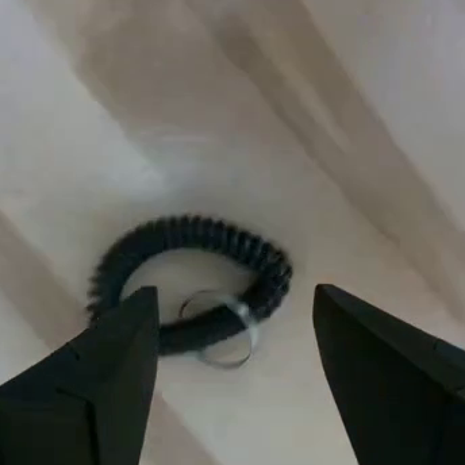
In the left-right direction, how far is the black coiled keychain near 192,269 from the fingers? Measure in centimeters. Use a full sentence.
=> Measured sideways from the fingers, the position of the black coiled keychain near 192,269 is 1.4 cm to the left.
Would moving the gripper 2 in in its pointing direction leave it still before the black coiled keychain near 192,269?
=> No
